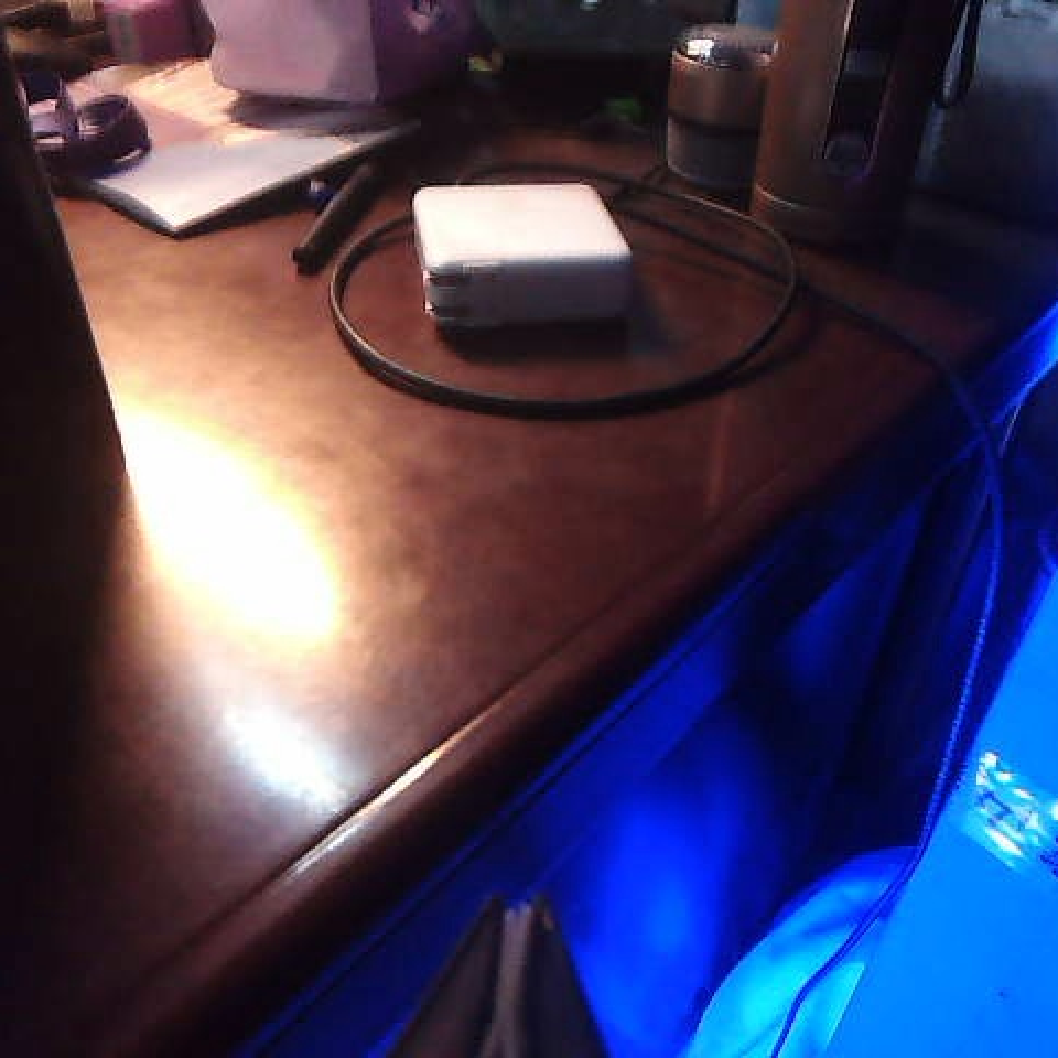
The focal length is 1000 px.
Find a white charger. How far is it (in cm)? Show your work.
Pixel: (512, 252)
Endpoints: (420, 256), (630, 251)
Size in pixels = √((630 − 420)² + (256 − 251)²) = 210 px
True size ≈ 7.9 cm
Distance = focal length × true size ÷ size in pixels = 1000 × 7.9 ÷ 210 = 37.6 cm
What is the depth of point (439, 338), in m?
0.378
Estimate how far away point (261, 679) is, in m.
0.240
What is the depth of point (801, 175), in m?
0.458
